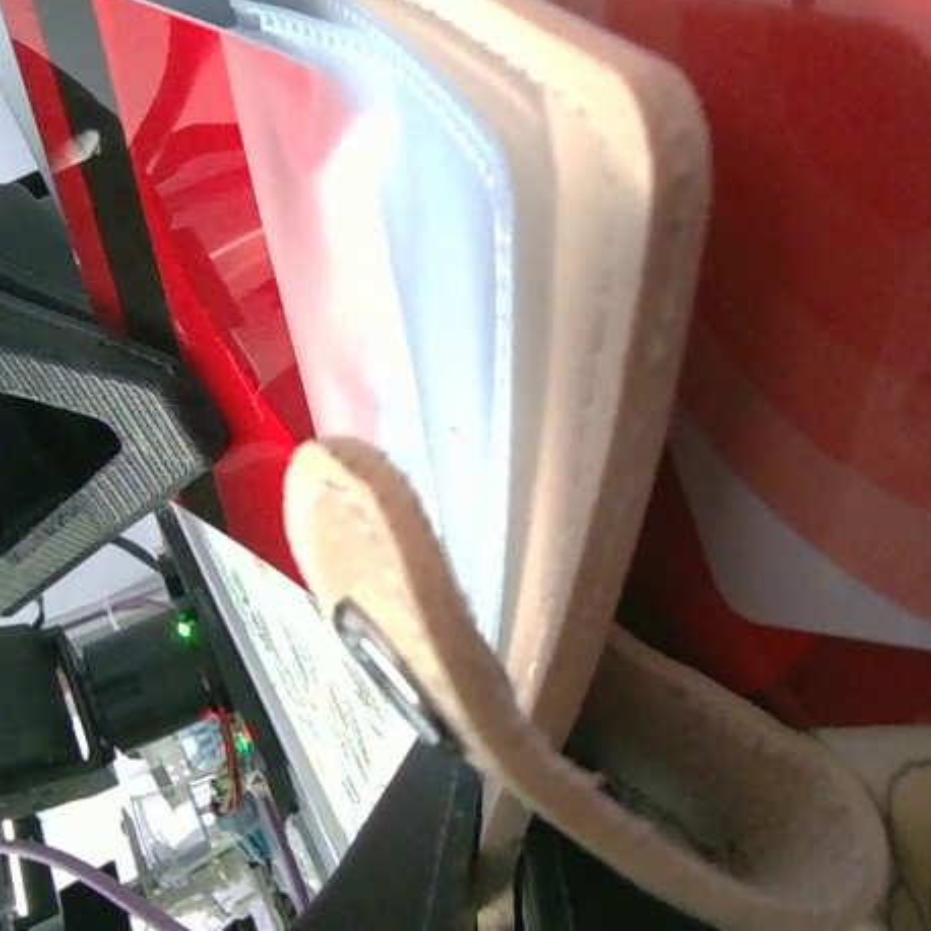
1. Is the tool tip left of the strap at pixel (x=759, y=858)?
Yes
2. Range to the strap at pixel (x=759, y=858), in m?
Roughly 0.062 meters
